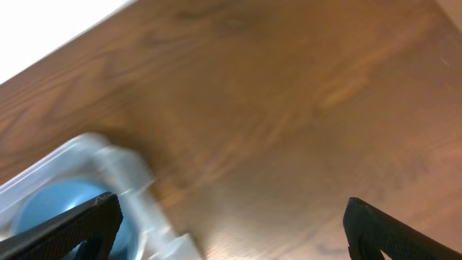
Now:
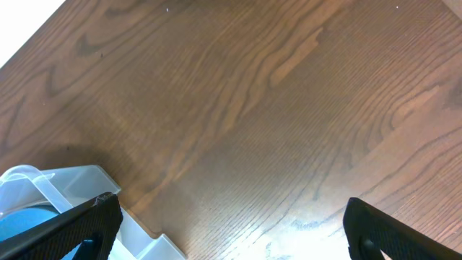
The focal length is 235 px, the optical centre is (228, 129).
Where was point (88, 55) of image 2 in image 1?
[151, 48]
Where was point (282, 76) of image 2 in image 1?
[331, 104]
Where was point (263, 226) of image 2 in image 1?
[287, 244]
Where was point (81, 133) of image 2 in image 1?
[127, 119]
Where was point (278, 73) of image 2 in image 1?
[327, 99]
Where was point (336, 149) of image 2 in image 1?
[370, 181]
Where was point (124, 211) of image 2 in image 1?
[153, 203]
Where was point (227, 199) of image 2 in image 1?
[257, 210]
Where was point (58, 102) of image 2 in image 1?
[113, 85]
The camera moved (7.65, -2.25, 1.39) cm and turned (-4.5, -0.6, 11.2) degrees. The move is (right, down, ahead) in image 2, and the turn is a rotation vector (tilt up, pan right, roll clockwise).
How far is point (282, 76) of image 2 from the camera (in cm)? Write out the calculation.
In image 1: (331, 104)
Lens distortion: small
Corrected for the turn = (331, 104) rotated by (4.5, 0.6, -11.2) degrees = (327, 65)
Shift in x = 327 - 282 = 45 px
Pixels from centre = 327 - 228 = 99 px
Depth = (focal length * move right - pixels from centre * move ahead) / shift = (235 * 7.65 - 99 * 1.39) / 45 = (1797.75 - 137.61) / 45 = 1660.14 / 45 = 36.9 cm
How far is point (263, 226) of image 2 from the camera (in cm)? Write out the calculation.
In image 1: (287, 244)
Lens distortion: small
Corrected for the turn = (287, 244) rotated by (4.5, 0.6, -11.2) degrees = (307, 209)
Shift in x = 307 - 263 = 44 px
Pixels from centre = 307 - 228 = 79 px
Depth = (focal length * move right - pixels from centre * move ahead) / shift = (235 * 7.65 - 79 * 1.39) / 44 = (1797.75 - 109.81) / 44 = 1687.94 / 44 = 38.4 cm
